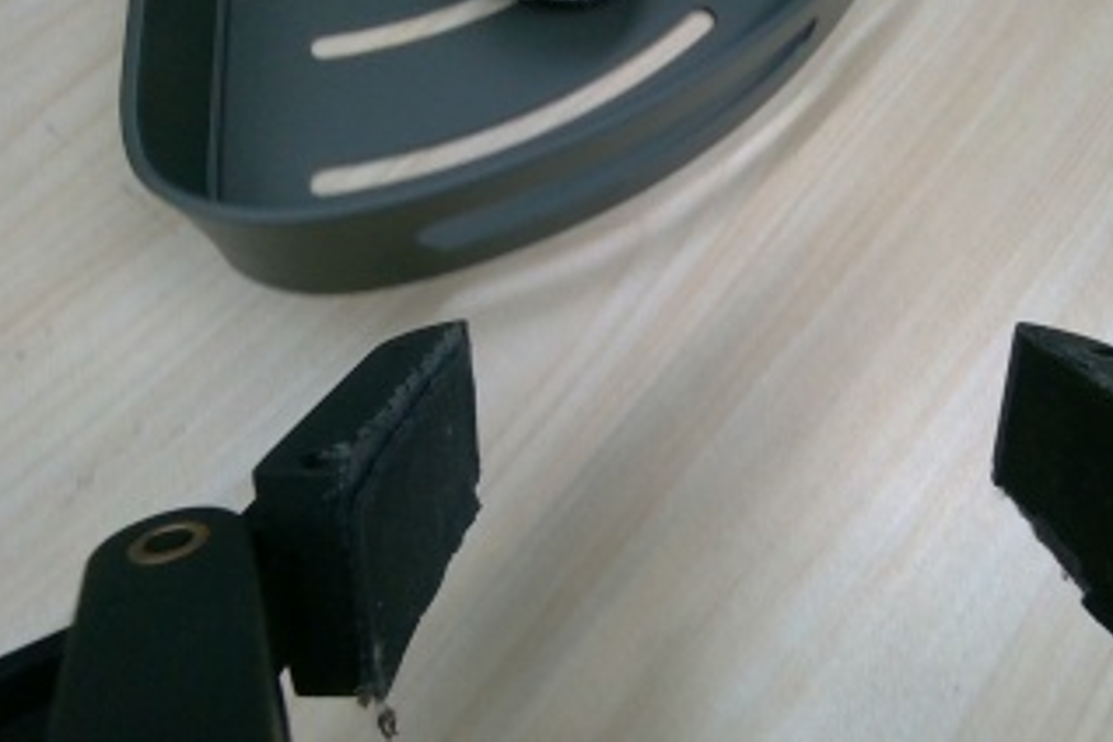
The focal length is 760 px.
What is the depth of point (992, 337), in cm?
19.8
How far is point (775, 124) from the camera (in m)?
0.210
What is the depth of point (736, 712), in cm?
16.2
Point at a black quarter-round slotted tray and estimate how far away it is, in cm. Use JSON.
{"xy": [253, 117], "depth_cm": 19.1}
